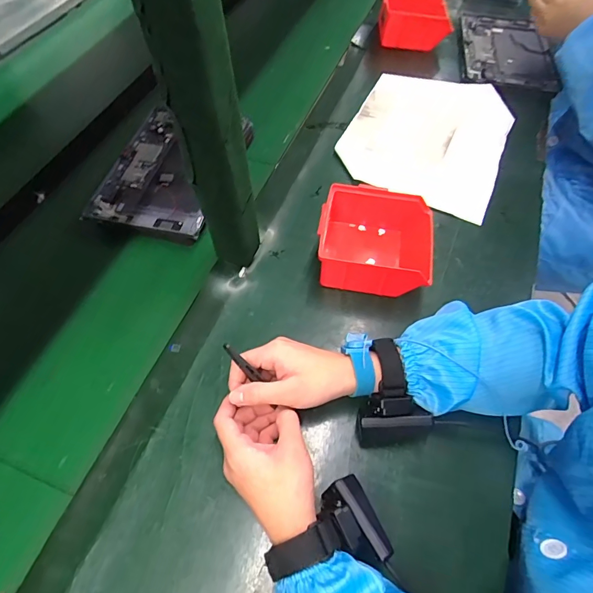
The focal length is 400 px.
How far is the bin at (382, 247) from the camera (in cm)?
50.9
